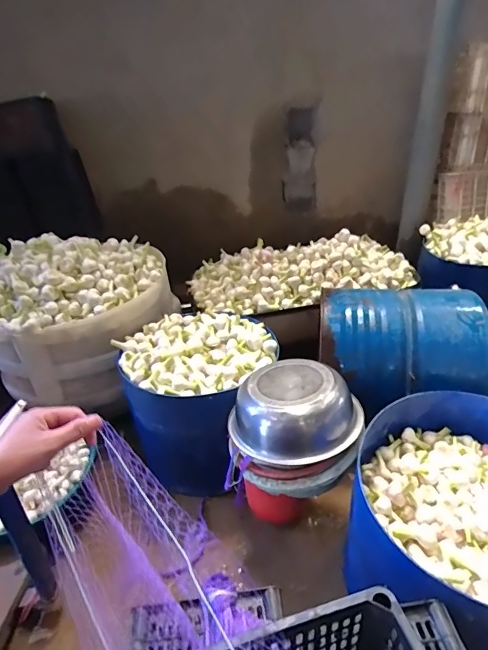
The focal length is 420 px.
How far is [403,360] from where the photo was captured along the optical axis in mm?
1424

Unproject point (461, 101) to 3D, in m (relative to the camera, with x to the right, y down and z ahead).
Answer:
(1.162, -1.198, 2.234)

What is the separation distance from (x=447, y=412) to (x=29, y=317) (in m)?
1.586

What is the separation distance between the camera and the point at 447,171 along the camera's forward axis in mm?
2376

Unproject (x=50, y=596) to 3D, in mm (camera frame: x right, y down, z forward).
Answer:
(-531, 744, 1145)

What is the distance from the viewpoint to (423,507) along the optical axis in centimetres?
108.5

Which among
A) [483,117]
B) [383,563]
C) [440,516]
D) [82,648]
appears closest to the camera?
[383,563]

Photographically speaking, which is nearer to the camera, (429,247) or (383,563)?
(383,563)

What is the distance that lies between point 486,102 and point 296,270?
131.5cm

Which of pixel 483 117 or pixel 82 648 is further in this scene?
pixel 483 117

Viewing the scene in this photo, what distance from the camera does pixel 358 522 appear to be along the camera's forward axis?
1.010m

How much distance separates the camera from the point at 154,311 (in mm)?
1897

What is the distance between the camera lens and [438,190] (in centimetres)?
247.9

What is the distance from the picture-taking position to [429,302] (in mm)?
1562

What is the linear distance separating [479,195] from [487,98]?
1.681 feet

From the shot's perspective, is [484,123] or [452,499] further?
[484,123]

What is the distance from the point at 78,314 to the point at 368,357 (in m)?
1.181

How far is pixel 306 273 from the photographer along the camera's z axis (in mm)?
2159

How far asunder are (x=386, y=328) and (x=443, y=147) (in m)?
1.526

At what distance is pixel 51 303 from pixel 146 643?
52.65 inches

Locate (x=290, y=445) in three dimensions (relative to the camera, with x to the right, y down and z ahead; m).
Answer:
(0.129, 0.335, 1.158)

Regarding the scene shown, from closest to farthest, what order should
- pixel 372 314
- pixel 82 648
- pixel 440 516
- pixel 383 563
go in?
1. pixel 383 563
2. pixel 440 516
3. pixel 82 648
4. pixel 372 314

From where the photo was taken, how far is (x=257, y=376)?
4.149 ft
